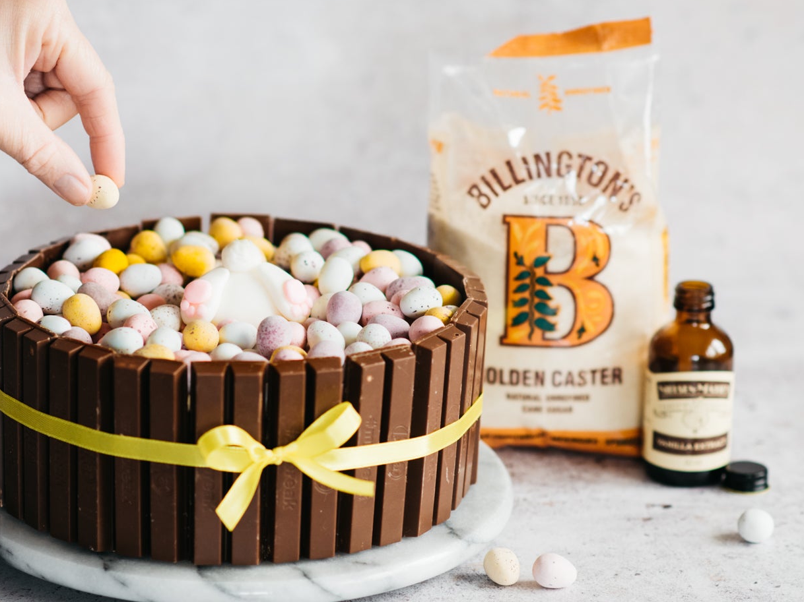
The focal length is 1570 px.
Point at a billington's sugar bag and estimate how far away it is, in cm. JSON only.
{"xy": [558, 225], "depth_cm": 78.9}
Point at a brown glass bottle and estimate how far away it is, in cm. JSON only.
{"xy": [689, 394], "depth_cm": 76.1}
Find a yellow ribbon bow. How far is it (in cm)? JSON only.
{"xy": [296, 452], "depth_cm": 62.7}
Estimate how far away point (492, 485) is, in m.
0.730
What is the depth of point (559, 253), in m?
0.791
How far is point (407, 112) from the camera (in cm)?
99.7
